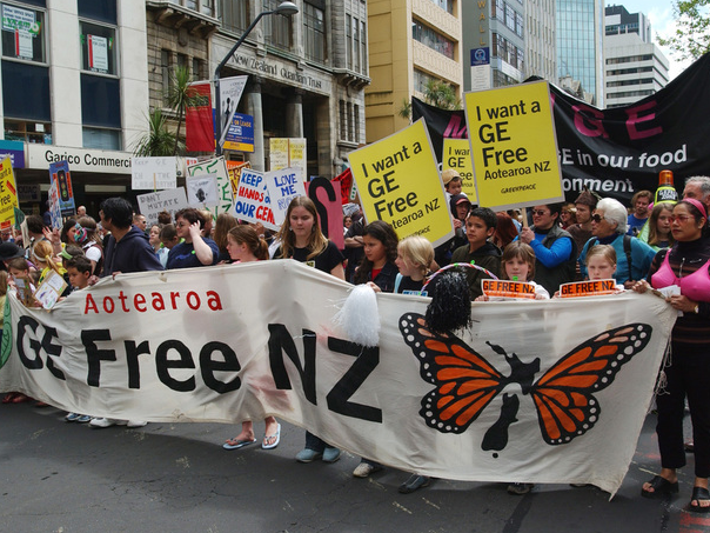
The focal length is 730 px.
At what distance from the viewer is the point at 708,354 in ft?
13.8

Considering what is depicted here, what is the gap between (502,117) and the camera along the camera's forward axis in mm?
6155

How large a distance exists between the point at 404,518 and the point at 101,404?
3243mm

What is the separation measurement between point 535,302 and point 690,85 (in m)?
4.47

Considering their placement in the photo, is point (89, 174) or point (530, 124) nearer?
point (530, 124)

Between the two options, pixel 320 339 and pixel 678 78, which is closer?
pixel 320 339

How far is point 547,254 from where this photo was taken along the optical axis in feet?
19.9

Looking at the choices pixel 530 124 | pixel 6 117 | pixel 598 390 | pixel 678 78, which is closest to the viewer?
pixel 598 390

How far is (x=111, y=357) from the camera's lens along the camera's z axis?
6.26 m

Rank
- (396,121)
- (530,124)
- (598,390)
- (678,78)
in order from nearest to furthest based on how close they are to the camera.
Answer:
(598,390) → (530,124) → (678,78) → (396,121)

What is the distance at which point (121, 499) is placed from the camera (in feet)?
15.4

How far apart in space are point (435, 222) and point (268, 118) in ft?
111

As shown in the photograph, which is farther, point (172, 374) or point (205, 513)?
point (172, 374)

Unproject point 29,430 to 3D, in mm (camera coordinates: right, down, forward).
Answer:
(-2870, 1442, 6436)

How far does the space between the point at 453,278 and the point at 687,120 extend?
186 inches

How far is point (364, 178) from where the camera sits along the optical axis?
21.2 ft

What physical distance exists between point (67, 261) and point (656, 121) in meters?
6.17

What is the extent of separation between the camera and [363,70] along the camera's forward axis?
1722 inches

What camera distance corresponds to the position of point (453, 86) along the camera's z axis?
198 feet

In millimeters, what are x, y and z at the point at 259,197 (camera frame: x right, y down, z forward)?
(-1259, -912, 9580)

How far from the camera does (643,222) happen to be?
24.0ft

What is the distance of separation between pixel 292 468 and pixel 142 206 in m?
7.18

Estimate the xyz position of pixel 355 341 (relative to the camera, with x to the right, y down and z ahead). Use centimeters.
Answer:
(0, 48, 471)
